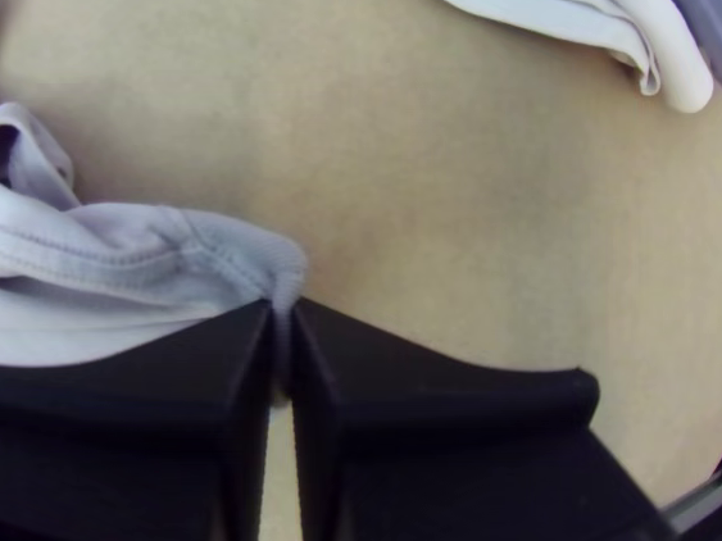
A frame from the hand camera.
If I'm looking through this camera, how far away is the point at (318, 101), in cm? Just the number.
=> 14.1
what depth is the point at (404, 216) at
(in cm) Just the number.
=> 15.3
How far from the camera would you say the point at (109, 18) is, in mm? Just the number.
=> 119
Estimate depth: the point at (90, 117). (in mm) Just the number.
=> 122
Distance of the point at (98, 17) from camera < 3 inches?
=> No.
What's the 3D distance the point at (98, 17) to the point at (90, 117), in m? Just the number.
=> 0.039
